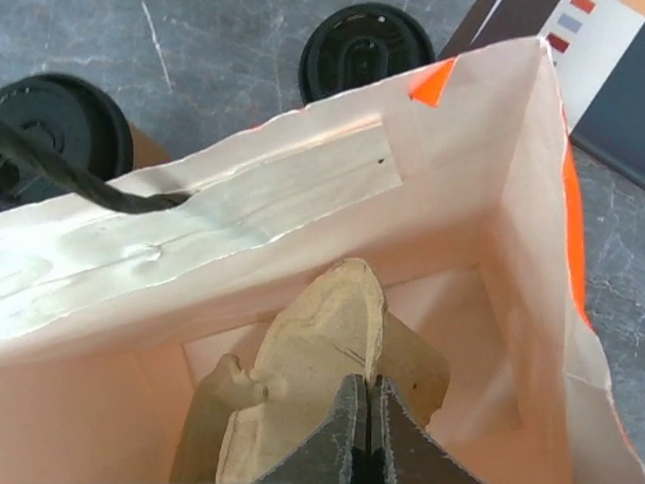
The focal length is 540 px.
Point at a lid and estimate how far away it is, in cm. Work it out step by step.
Position in the image: (367, 44)
Endpoints: (300, 65), (420, 25)
Size in pixels = sqrt((420 - 300)^2 + (65 - 25)^2) = 126 px
True size ≈ 8.0 cm
Distance from the camera = focal length * true size / size in pixels = 540 * 8.0 / 126 = 34.3 cm
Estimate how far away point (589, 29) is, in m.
0.329
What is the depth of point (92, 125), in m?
0.268
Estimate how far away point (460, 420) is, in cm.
31.8
